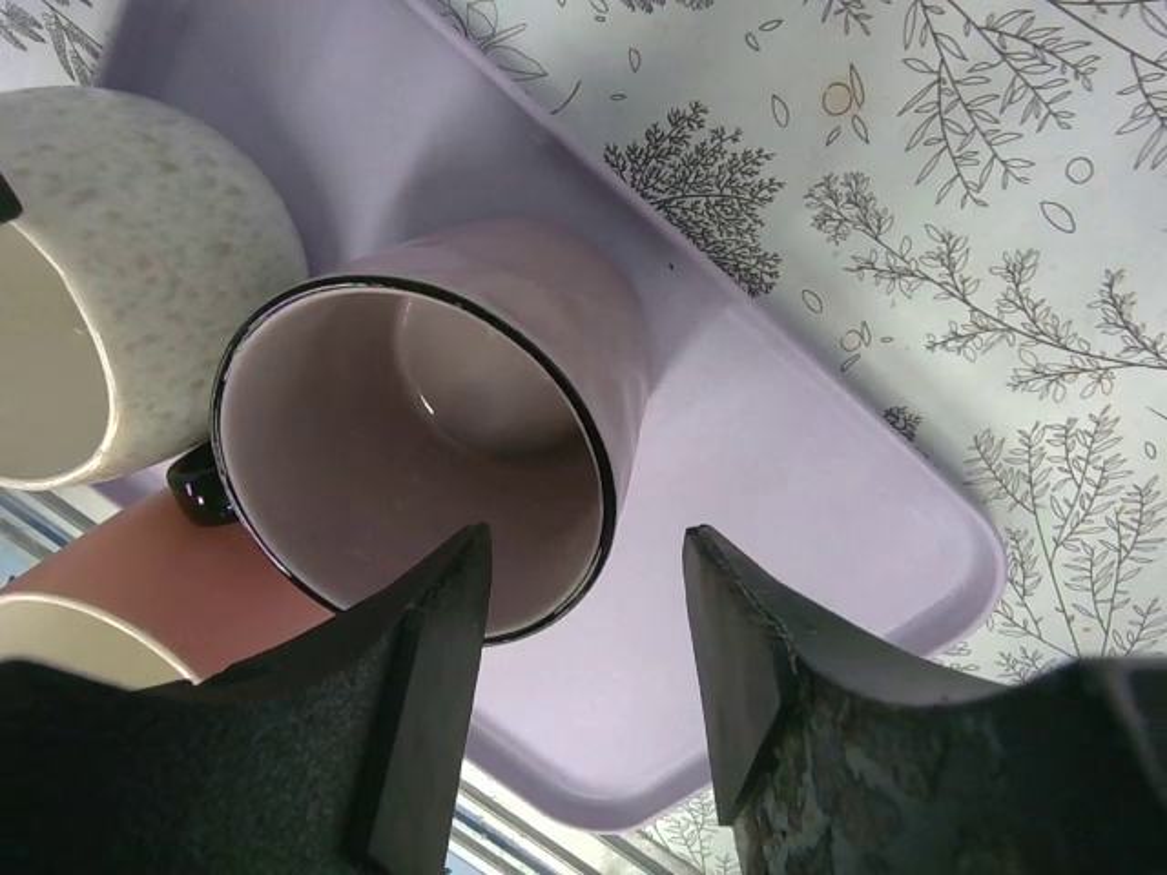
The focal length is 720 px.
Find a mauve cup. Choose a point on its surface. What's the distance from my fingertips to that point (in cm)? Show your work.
Where the fingertips would meet: at (586, 535), depth ≈ 14.9 cm
Mauve cup: at (451, 383), depth ≈ 22.9 cm
Ahead = object depth − fingertip depth = 22.9 − 14.9 = 8.0 cm
Right of the fingertips ≈ -4.4 cm
Down from the fingertips ≈ -3.8 cm
Straight-line distance = √(ahead² + right² + down²) = √(8.0² + (-4.4)² + (-3.8)²) = 9.9 cm
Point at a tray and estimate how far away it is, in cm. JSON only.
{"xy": [391, 137], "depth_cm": 20.3}
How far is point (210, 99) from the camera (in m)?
0.209
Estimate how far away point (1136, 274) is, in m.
0.183
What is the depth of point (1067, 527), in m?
0.218
